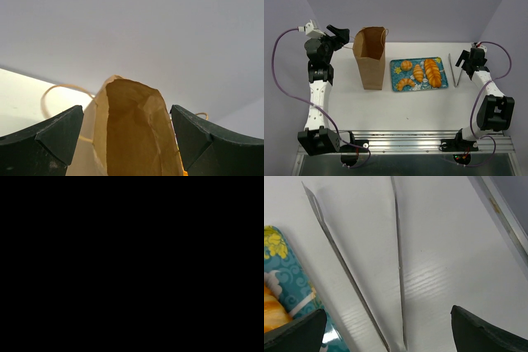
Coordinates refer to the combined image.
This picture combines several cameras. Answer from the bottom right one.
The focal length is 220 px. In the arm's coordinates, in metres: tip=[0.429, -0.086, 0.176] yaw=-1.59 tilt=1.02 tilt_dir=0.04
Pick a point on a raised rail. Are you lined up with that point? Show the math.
Raised rail: pixel (516, 233)
Where the gripper would land if lowered vertically: (402, 313)
Error right in the picture ≈ 0.161 m
Error up in the picture ≈ 0.111 m
Picture right, in the arm's axes = (cos(yaw), sin(yaw)) = (cos(-1.59), sin(-1.59)) = (-0.019, -1.000)
Picture up, in the arm's axes = (-sin(yaw), cos(yaw)) = (1.000, -0.019)
Move = error right × picture right + error up × picture up = 0.161 × (-0.019, -1.000) + 0.111 × (1.000, -0.019) = (0.108, -0.163) m
Target = tip + move = (0.429, -0.086) + (0.108, -0.163) = (0.537, -0.249) m
Length of the move = √(0.108² + (-0.163)²) = 0.196 m
Lined up (within 0.02 m)? 0.196 ≥ 0.02, so no
